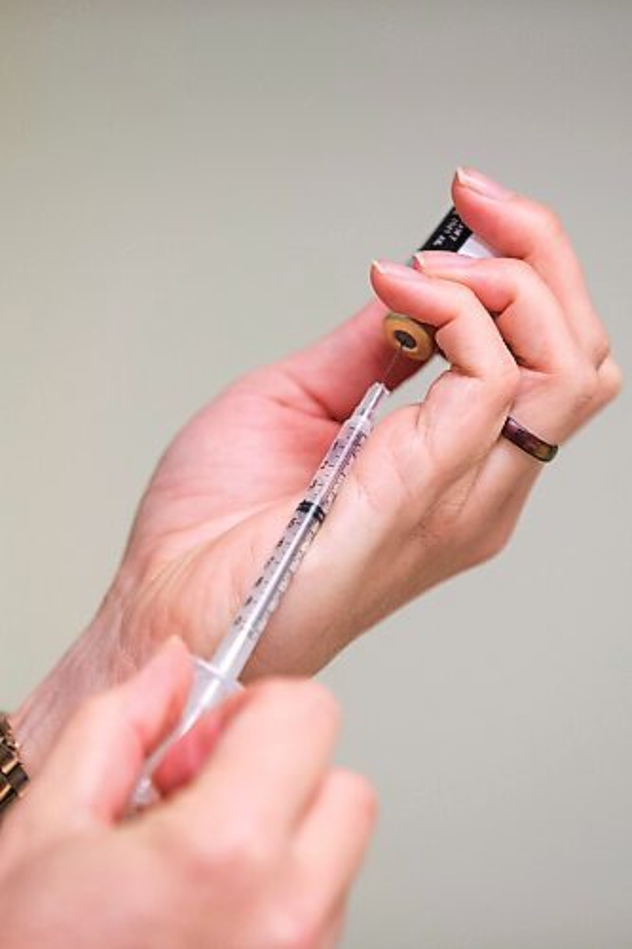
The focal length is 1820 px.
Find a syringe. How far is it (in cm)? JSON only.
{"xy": [270, 579], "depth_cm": 41.6}
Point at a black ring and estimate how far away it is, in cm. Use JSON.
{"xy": [528, 441], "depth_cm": 43.8}
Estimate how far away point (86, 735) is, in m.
0.312
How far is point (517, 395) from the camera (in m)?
0.437
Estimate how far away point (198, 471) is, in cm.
50.6
